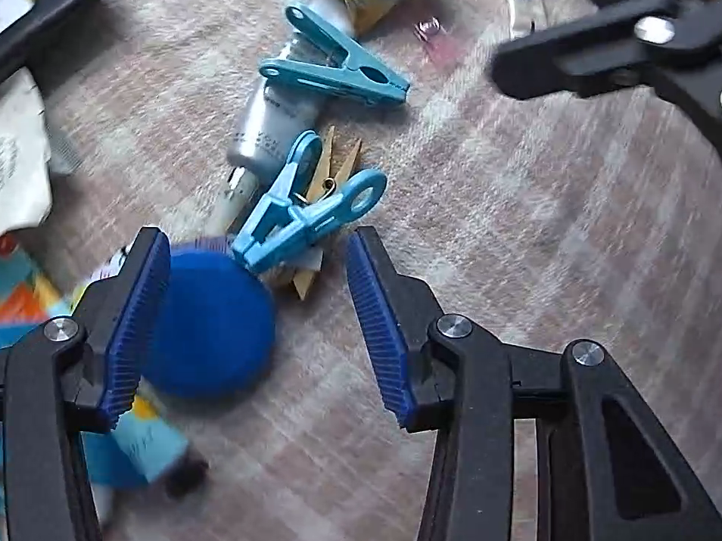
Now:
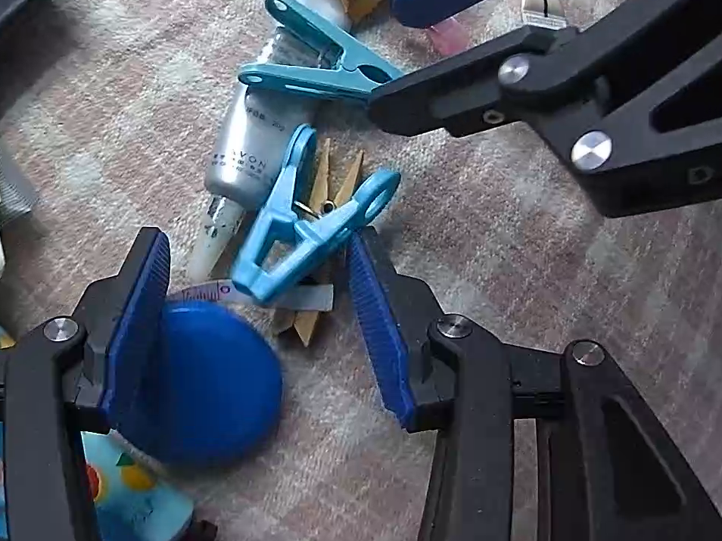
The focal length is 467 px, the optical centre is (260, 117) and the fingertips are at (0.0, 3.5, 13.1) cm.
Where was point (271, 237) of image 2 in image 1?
[268, 218]
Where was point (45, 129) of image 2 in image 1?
[90, 106]
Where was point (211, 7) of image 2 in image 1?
[239, 13]
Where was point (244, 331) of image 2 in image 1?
[249, 278]
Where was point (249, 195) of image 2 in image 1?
[264, 168]
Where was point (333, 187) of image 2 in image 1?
[333, 168]
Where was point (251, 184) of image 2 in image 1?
[266, 158]
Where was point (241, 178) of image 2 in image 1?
[258, 153]
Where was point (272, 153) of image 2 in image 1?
[284, 136]
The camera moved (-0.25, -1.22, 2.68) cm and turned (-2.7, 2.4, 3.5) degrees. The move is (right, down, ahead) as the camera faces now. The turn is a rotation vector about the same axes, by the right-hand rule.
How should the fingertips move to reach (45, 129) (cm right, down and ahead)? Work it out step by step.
In image 1: (90, 106)
Lens distortion: significant, but it mostly cancels in the depth
Without the rotation = (90, 106) rotated by (2.7, -2.4, -3.5) degrees = (66, 95)
Parallax in y = 95 − 129 = -34 px
Pixels from centre = 95 − 117 = -22 px
Depth = (focal length × move down − pixels from centre × move ahead) ÷ parallax = (467 × (-1.22) − (-22) × 2.68) ÷ (-34) = (-569.74 − (-58.96)) ÷ (-34) = -510.78 ÷ (-34) = 15.0 cm
Right of the camera ≈ -7.5 cm
Down from the camera ≈ 0.4 cm
From the fingertips = (right, down, depth) − fingertips = (-7.5, 0.4, 15.0) − (0.0, 3.5, 13.1) = (-7.5, -3.1, 1.9) cm
If I closed now, would that point be between the fingertips? no
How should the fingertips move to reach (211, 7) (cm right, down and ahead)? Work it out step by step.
In image 1: (239, 13)
Lens distortion: too large to triangulate
Depth by eye ≈ 16.6 cm
Right of the camera = (x − centre x) × depth ÷ focal length = (211 − 260) × 16.6 ÷ 467 = -1.7 cm
Down from the camera = (y − centre y) × depth ÷ focal length = (7 − 117) × 16.6 ÷ 467 = -3.9 cm
From the fingertips = (right, down, depth) − fingertips = (-1.7, -3.9, 16.6) − (0.0, 3.5, 13.1) = (-1.7, -7.4, 3.5) cm
If I closed now, would that point be between the fingertips? no
